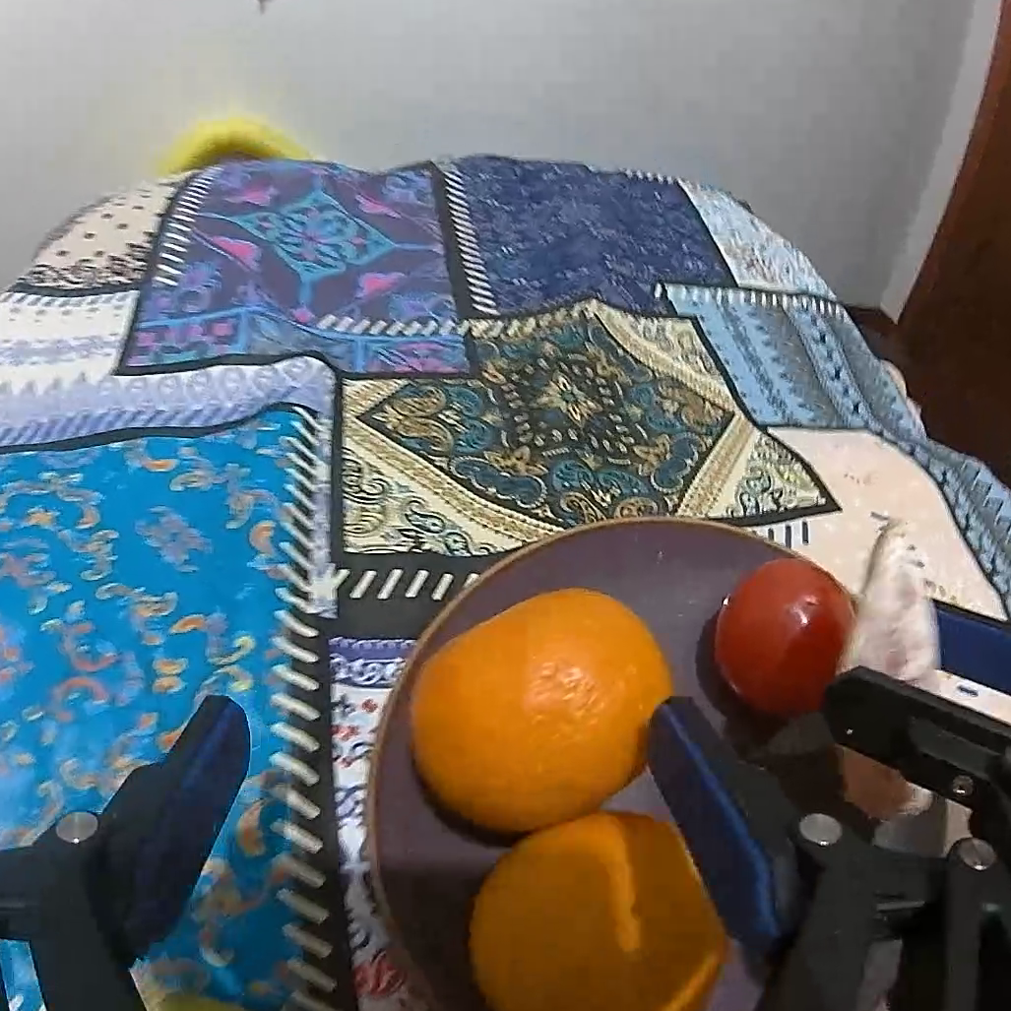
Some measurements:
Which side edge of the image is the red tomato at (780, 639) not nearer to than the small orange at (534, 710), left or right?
Left
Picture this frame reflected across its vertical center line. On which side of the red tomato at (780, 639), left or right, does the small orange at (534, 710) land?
Right
